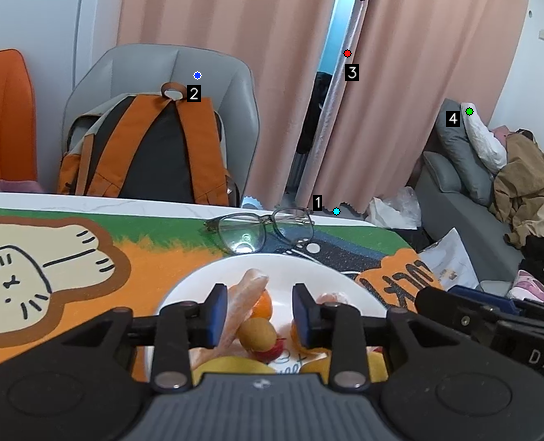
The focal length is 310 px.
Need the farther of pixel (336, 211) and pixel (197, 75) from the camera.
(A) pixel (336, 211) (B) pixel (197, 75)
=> (A) pixel (336, 211)
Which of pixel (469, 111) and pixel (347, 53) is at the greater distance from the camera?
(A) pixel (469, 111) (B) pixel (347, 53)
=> (A) pixel (469, 111)
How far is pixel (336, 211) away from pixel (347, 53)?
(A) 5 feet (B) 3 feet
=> (B) 3 feet
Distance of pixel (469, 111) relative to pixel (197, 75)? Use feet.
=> 6 feet.
